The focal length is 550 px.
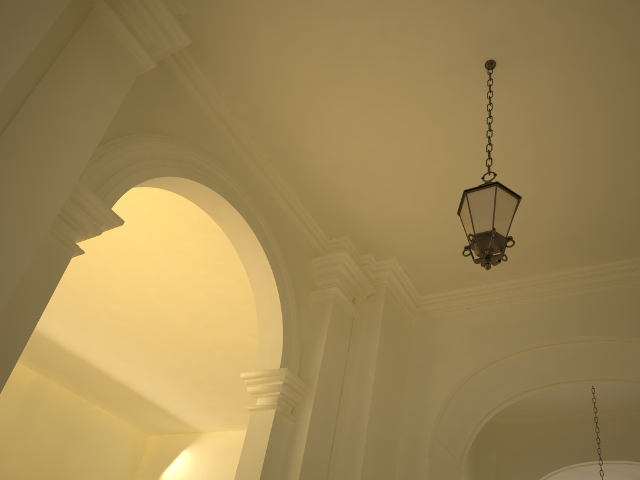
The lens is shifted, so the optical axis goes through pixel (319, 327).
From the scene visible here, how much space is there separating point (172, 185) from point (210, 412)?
9.93 meters

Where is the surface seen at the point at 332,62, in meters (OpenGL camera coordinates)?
(0.12, 2.70, -5.58)

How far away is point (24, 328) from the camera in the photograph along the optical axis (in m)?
3.85

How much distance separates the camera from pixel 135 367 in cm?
1312

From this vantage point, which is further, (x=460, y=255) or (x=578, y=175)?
(x=460, y=255)

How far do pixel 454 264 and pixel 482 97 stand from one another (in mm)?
2703

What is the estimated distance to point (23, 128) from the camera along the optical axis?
12.4ft

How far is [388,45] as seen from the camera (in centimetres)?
532

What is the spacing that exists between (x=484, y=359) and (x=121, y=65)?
18.7 ft

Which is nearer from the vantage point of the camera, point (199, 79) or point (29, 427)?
point (199, 79)

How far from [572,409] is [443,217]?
236 inches

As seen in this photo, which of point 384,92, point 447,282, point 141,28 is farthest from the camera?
point 447,282

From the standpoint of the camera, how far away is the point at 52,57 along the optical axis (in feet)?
13.5

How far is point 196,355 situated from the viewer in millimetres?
12011

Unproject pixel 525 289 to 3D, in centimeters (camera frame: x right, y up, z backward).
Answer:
(295, 54, -785)

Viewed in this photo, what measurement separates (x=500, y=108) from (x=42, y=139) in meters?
4.35

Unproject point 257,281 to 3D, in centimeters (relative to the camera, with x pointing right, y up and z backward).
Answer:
(-77, 57, -677)

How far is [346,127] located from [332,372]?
2.95 meters

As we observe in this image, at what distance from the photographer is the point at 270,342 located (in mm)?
6698

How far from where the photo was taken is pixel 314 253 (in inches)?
304

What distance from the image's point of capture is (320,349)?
22.7 feet

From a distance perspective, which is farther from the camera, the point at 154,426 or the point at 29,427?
the point at 154,426

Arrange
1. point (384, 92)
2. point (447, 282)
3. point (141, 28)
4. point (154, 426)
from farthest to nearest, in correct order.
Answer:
point (154, 426), point (447, 282), point (384, 92), point (141, 28)
